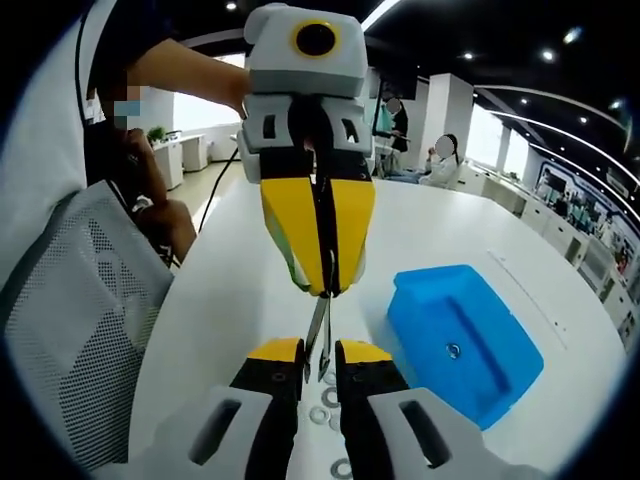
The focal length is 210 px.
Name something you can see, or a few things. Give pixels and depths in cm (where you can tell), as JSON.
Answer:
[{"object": "loose washers", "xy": [320, 413], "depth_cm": 12.4}, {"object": "tweezers", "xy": [313, 334]}]

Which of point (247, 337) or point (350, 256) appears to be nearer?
point (350, 256)

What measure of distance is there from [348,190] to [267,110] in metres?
0.071

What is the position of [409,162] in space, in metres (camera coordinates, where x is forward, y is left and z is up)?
(4.005, -1.872, 1.762)

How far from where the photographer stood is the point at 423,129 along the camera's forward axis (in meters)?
3.668

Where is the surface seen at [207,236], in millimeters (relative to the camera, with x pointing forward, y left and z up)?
(311, 187, 14)

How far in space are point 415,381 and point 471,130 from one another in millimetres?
5375

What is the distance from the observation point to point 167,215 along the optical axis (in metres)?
0.658

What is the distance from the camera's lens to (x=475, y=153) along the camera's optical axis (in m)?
3.653

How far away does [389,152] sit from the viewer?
2027 millimetres

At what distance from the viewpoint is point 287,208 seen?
0.276 ft

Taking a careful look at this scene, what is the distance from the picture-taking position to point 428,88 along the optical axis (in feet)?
10.534

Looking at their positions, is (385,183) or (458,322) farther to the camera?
(385,183)

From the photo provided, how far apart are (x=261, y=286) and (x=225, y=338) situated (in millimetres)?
79

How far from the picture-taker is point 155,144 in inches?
89.05

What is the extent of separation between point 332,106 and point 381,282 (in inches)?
8.36

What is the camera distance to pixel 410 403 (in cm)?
5.0

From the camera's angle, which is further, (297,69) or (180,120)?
(180,120)
